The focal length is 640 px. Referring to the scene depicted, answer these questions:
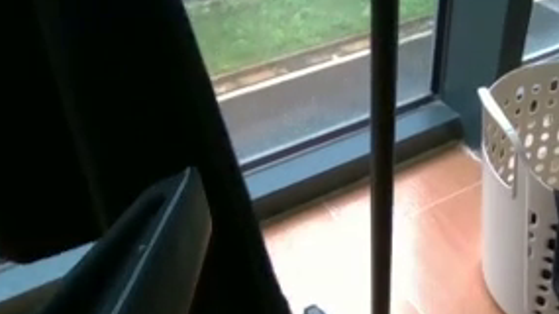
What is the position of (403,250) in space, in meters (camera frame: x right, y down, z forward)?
(0.241, 0.181, 1.219)

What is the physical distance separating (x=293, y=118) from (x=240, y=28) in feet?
0.71

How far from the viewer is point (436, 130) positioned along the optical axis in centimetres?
133.8

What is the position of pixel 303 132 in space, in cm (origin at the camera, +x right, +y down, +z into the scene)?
(5.1, -4.6, 126.3)

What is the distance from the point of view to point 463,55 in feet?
4.19

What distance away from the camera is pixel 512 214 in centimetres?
86.2

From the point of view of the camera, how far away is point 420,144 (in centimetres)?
135.0

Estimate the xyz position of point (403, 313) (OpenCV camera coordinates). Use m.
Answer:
(0.215, 0.271, 1.079)

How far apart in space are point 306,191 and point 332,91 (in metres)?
0.20

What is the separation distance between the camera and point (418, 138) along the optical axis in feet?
4.38

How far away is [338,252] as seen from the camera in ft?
3.79

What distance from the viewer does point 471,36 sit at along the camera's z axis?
1240 millimetres

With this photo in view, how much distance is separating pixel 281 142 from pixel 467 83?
15.88 inches

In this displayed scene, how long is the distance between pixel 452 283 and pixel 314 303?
10.23 inches

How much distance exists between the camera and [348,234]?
1192 millimetres

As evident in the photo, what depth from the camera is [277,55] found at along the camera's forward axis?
1.16 metres
